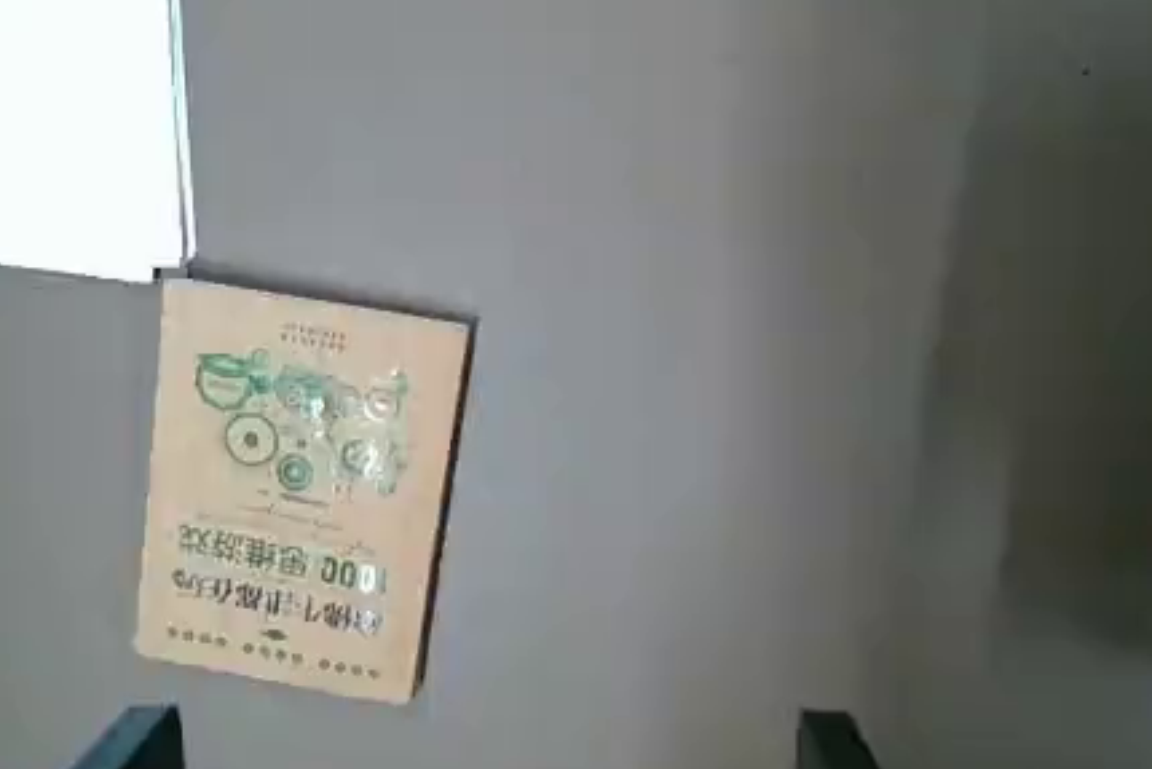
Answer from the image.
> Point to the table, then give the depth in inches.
(628, 534), 23.7 in
